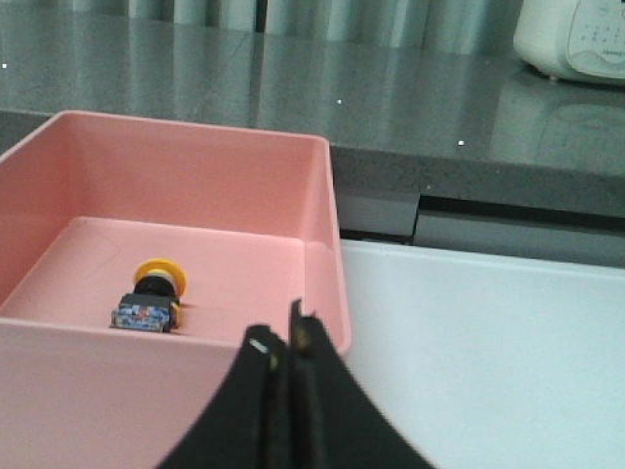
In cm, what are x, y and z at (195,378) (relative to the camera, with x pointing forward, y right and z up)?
(29.2, -5.4, -6.6)

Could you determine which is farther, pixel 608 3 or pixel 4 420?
pixel 608 3

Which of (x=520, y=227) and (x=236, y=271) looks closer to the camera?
(x=236, y=271)

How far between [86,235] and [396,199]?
11.48 inches

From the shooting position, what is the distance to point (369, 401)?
3.44 inches

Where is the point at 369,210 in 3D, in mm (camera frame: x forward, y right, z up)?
(622, 56, 23)

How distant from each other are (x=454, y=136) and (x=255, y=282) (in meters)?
0.27

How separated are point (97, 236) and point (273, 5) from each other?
72.2cm

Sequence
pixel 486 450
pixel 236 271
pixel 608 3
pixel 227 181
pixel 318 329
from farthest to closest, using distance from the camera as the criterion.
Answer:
pixel 608 3 > pixel 227 181 > pixel 236 271 > pixel 486 450 > pixel 318 329

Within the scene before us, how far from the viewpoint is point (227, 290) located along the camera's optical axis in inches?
20.10

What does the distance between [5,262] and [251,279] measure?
7.49 inches

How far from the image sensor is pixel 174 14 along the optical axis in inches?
44.98

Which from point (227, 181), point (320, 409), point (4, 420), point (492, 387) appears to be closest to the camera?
point (320, 409)

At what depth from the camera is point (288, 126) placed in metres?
0.63

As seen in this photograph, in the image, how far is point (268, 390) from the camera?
0.295 feet

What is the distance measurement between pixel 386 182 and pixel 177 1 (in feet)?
2.36

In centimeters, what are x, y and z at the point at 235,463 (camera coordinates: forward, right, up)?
(7.2, -0.9, -2.5)

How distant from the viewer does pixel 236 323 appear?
47.4cm

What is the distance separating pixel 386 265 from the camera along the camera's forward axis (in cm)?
58.9

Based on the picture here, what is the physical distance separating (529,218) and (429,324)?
0.19 m

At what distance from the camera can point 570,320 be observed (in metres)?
0.55

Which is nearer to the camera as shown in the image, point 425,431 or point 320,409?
point 320,409

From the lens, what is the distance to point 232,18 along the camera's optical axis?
1.14 meters
